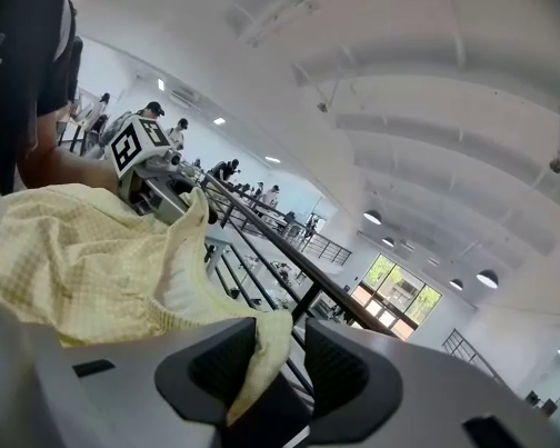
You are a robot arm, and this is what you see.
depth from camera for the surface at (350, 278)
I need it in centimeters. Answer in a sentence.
Relative to the camera, the surface at (350, 278) sits at a depth of 722.7 cm.
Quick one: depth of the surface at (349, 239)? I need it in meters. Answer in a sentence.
The depth of the surface at (349, 239) is 7.242 m.
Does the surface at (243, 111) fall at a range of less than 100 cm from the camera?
No.
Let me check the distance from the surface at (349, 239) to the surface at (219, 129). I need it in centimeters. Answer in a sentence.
The estimated distance from the surface at (219, 129) to the surface at (349, 239) is 800.8 cm.
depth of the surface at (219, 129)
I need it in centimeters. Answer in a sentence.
In this image, the depth of the surface at (219, 129) is roughly 735.5 cm.
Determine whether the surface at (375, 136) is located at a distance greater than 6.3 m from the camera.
No.
